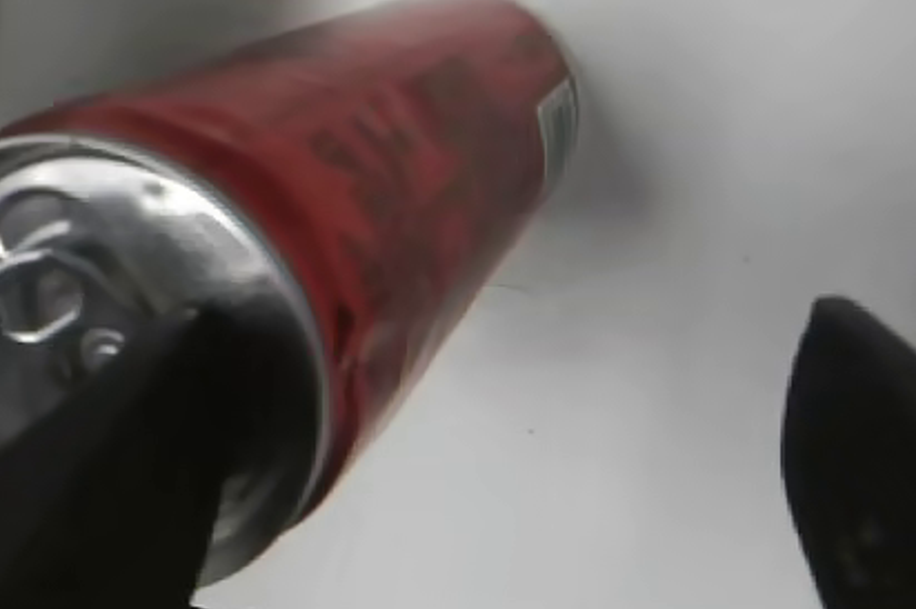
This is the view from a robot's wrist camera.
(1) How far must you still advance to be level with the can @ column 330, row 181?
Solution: 1.4 centimetres
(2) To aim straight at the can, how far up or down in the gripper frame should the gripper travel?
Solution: Up: 2.1 centimetres
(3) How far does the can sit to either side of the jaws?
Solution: Left: 2.0 centimetres
